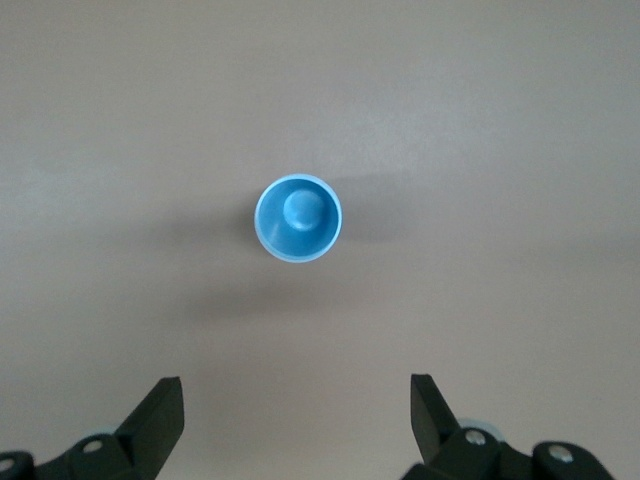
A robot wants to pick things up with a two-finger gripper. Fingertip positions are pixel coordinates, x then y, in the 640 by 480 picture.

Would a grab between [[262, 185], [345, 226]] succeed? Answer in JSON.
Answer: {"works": true}

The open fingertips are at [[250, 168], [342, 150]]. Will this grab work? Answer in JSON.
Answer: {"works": false, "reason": "slips"}

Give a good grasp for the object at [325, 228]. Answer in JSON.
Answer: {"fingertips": [[294, 168], [324, 255]]}

